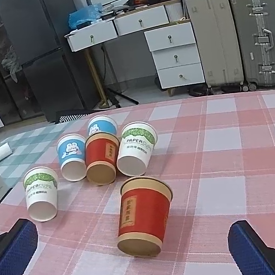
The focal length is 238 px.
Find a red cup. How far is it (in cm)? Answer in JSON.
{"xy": [144, 218], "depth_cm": 26.8}
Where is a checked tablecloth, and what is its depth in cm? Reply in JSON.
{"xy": [257, 161], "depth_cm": 35.6}
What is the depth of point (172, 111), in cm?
60.4
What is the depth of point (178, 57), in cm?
163.0
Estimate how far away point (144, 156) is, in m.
0.407
